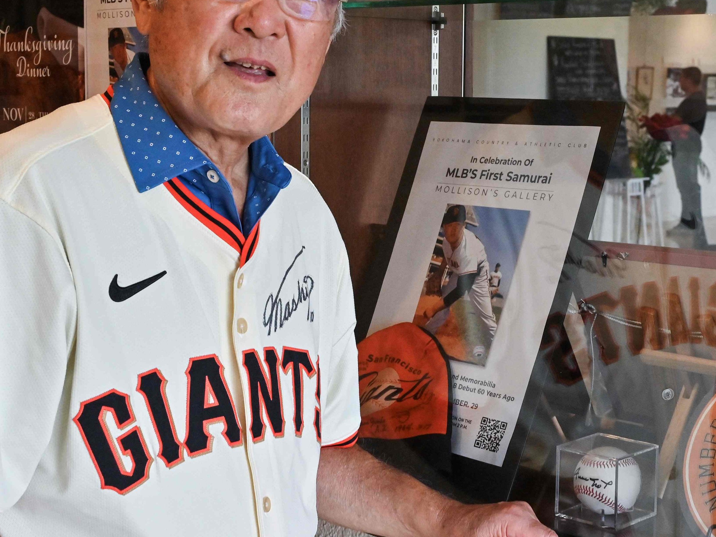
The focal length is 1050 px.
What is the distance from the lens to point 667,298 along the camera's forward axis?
45.2 inches

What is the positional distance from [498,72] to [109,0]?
2.06 ft

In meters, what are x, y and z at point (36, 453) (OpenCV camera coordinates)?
(-0.28, 0.16, 0.95)

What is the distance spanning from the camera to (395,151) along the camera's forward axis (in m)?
1.42

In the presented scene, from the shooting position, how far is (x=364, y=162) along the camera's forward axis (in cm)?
143

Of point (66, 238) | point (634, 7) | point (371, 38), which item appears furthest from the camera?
point (371, 38)

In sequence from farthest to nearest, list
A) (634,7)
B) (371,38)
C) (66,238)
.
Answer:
1. (371,38)
2. (634,7)
3. (66,238)

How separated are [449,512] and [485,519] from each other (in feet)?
0.21

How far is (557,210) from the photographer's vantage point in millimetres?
1216

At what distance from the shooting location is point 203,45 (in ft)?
3.37

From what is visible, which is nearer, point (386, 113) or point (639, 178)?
point (639, 178)

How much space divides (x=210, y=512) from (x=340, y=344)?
1.00 feet

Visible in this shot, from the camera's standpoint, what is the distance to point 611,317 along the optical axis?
1177 mm

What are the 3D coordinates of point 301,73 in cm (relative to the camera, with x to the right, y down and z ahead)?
(-6, -20, 107)

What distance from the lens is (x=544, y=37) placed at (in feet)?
4.22

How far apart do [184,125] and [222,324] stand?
0.70 ft

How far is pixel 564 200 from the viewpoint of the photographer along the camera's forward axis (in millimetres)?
1214

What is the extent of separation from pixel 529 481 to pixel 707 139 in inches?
17.4

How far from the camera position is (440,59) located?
4.69 feet

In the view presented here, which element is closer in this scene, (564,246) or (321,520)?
(564,246)

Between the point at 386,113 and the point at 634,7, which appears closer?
the point at 634,7

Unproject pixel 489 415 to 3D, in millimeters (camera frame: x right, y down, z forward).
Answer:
(154, 173, 1223)

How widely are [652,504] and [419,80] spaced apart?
654mm
